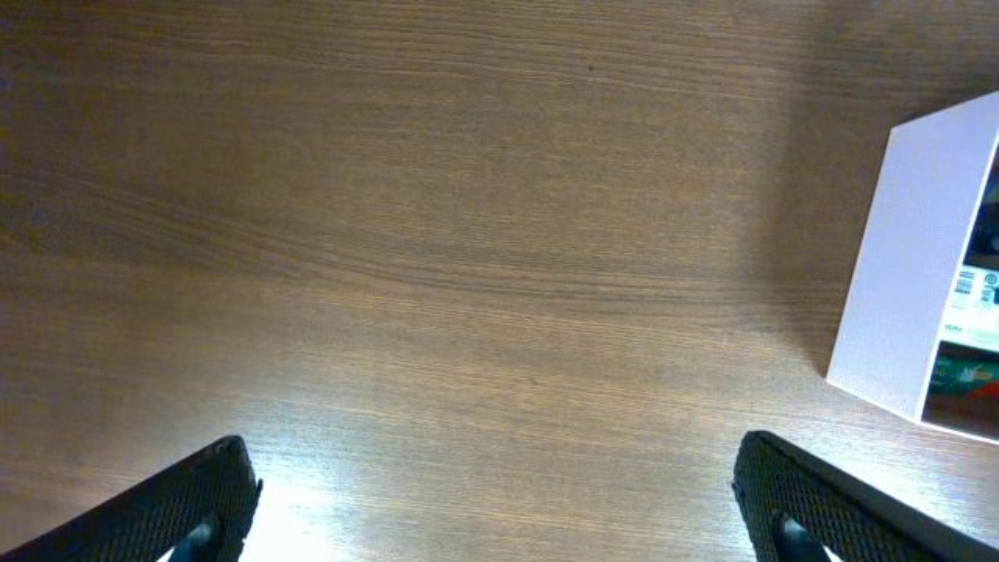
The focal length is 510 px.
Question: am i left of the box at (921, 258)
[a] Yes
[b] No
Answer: a

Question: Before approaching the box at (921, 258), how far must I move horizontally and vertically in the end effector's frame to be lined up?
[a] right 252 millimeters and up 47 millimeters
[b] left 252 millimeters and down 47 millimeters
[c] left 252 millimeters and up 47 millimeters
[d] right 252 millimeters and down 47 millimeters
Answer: d

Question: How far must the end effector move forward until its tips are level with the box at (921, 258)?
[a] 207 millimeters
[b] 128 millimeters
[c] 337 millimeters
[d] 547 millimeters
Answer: a

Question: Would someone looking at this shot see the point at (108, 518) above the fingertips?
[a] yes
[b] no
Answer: b

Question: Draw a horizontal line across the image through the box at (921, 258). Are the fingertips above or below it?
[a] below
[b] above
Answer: a

